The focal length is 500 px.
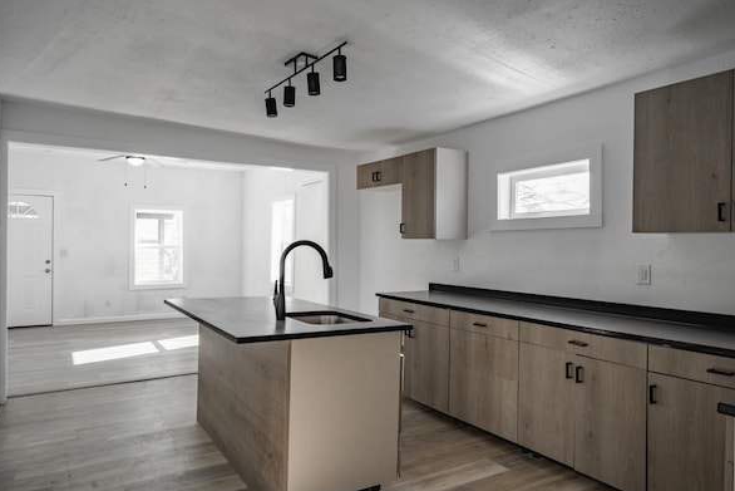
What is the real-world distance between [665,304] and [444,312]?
136 centimetres

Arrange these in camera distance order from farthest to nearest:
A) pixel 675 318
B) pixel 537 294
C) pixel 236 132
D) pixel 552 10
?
pixel 236 132, pixel 537 294, pixel 675 318, pixel 552 10

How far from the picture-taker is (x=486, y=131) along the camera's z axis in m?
4.17

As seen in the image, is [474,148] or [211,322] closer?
[211,322]

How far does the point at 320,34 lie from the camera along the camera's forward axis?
246cm

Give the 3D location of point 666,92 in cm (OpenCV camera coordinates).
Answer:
(154, -79, 260)

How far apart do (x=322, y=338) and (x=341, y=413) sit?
1.28 ft

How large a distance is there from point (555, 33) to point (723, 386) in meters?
1.75

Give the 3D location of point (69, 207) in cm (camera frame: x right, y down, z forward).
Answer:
(-453, -57, 743)

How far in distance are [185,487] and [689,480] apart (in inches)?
95.4

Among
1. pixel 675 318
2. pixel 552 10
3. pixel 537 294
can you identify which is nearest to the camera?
pixel 552 10

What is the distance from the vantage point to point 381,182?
185 inches

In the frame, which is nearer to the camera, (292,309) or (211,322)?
(211,322)

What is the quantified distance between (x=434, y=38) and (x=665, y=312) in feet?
6.67

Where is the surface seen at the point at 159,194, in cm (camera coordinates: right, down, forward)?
(-345, -85, 815)

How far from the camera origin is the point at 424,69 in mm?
2989

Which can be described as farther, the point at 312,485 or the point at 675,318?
the point at 675,318

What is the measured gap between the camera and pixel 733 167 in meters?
2.35

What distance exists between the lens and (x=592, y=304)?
3288mm

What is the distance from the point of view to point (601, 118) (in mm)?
3295

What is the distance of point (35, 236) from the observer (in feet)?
23.6

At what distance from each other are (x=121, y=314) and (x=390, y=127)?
5.74 m

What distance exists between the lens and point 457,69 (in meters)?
2.98
